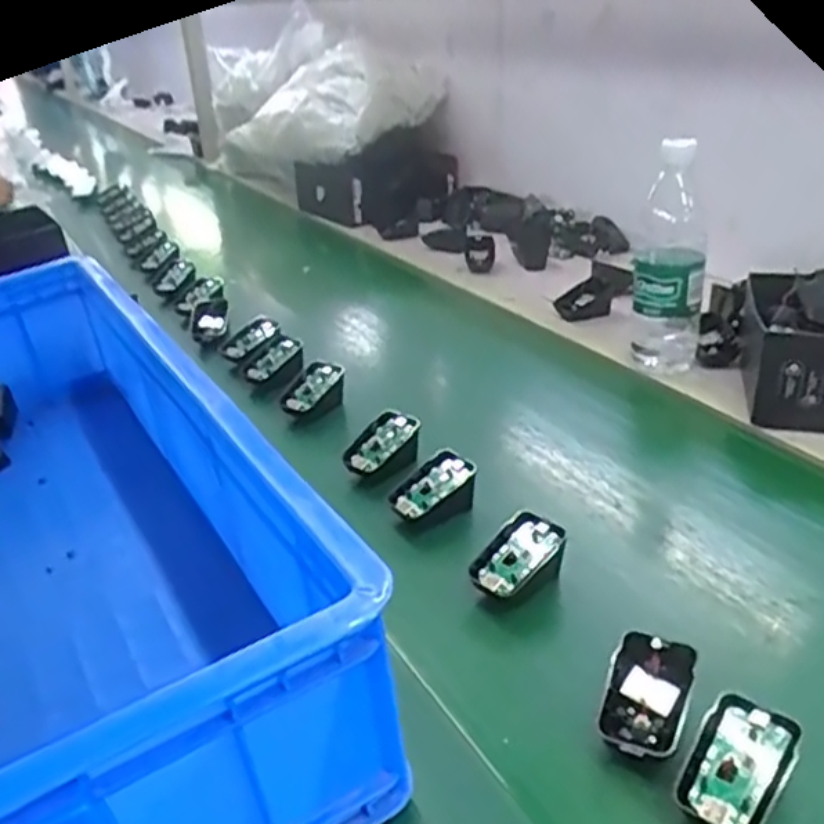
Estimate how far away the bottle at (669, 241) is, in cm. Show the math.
Edge pixels: (677, 138), (663, 373)
Real span ≈ 23.6 cm
Span in the image = sqrt((677 - 663)^2 + (373 - 138)^2) = 235 px
Focal length ≈ 850 px
Distance = focal length * real span / span in the image = 850 * 23.6 / 235 = 85.4 cm
